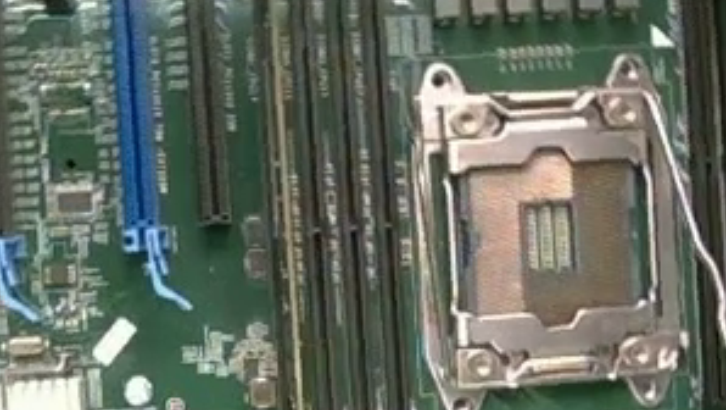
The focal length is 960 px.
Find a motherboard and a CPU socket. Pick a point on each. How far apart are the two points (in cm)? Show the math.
Motherboard: at (339, 69), depth ≈ 27.3 cm
CPU socket: at (544, 186), depth ≈ 27.7 cm
Difference across the image ≈ 6.8 cm
Depth difference = 27.7 - 27.3 = 0.4 cm
Total distance = √(difference across the image² + depth difference²) = √(6.8² + 0.4²) = 6.8 cm
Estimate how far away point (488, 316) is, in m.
0.27
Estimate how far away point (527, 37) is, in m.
0.28
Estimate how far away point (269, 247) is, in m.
0.28
